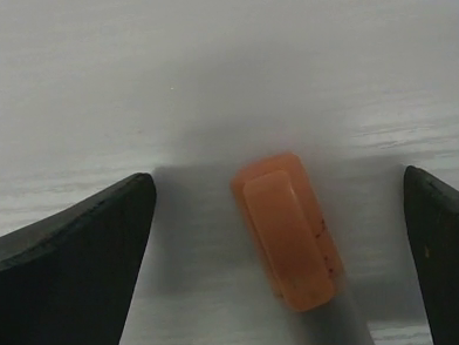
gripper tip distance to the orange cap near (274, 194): 1.2 cm
